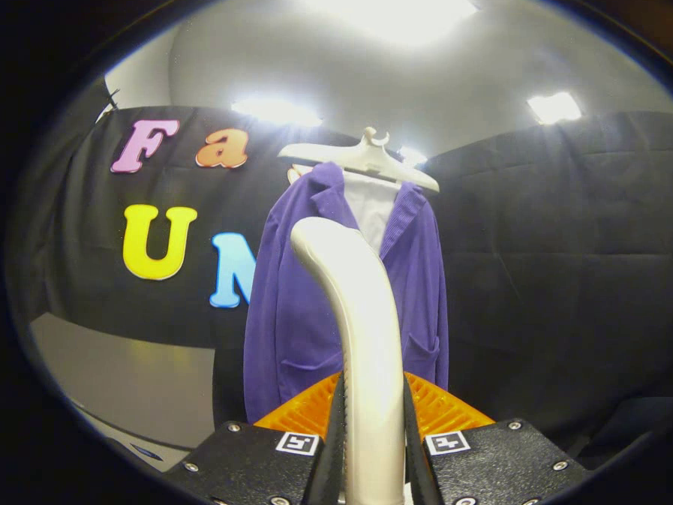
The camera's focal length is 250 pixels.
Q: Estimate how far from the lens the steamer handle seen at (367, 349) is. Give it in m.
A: 0.113 metres
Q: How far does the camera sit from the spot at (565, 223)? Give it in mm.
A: 517 millimetres
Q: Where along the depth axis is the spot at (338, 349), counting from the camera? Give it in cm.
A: 39.6 centimetres
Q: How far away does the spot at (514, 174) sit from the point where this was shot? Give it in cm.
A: 73.3 centimetres
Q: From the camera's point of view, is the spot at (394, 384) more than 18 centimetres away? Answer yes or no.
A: No
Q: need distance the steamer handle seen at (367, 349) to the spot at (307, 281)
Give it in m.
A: 0.293 metres
